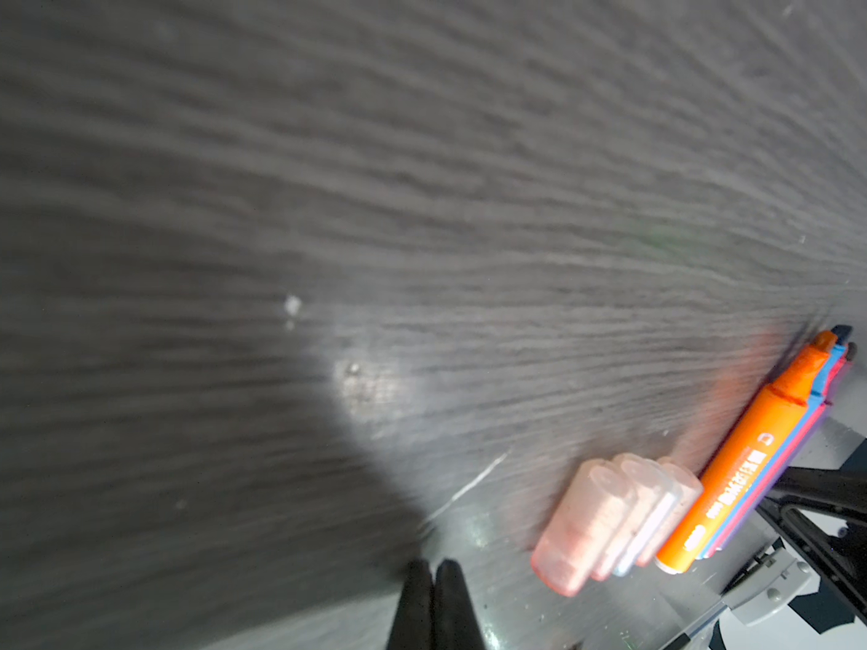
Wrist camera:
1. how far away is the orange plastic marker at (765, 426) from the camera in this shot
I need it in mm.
About 162 mm from the camera.
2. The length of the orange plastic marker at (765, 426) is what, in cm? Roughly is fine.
My estimate is 12 cm.
